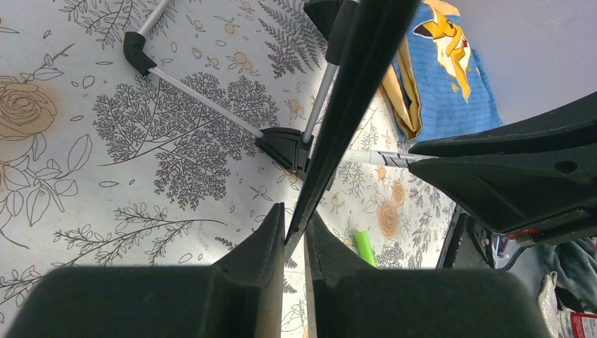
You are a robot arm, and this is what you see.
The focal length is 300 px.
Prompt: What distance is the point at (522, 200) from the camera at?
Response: roughly 0.19 m

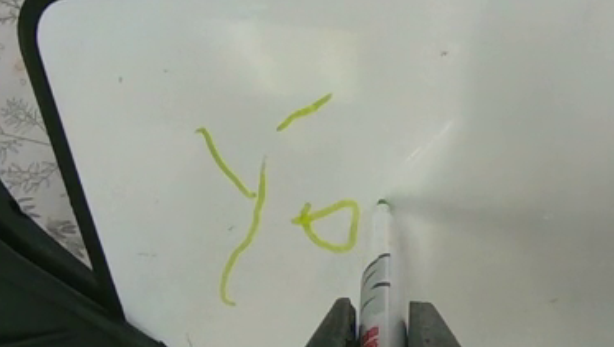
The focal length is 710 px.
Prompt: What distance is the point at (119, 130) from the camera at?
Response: roughly 0.23 m

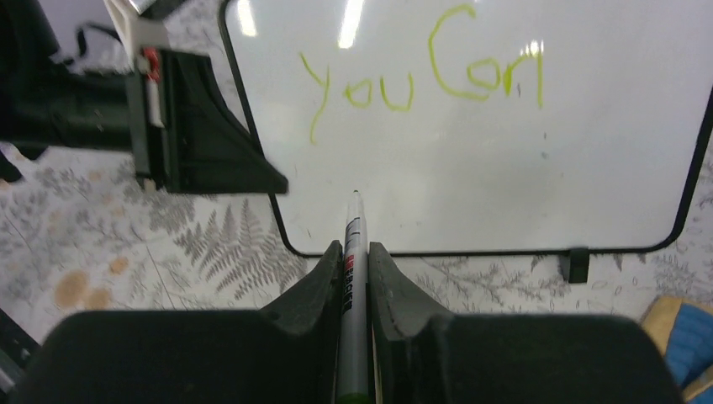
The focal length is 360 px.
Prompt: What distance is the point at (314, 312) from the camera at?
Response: roughly 0.08 m

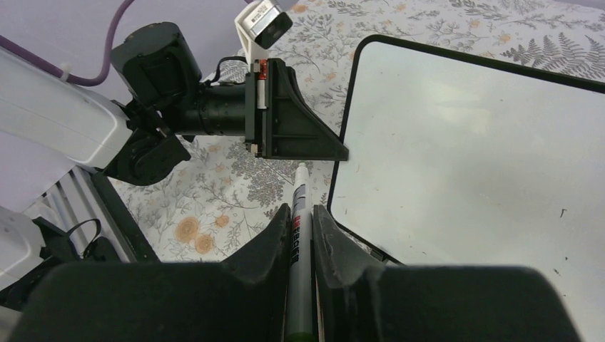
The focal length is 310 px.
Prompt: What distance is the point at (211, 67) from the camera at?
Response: roughly 0.67 m

